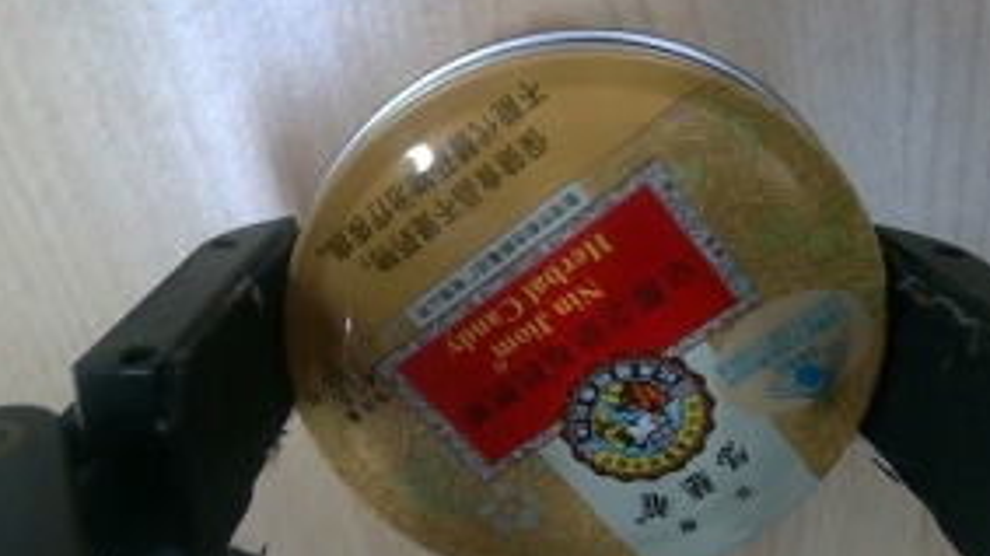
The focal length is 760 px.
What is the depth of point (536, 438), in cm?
8.3
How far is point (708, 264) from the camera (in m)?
0.076
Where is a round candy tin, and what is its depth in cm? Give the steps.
Position in the image: (585, 319)
Endpoints: (292, 307), (883, 307)
Size in pixels = 883 − 292 = 591 px
Real size ≈ 6.2 cm
Distance from the camera = focal length × real size ÷ size in pixels = 760 × 6.2 ÷ 591 = 8.0 cm
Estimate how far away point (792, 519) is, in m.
0.128
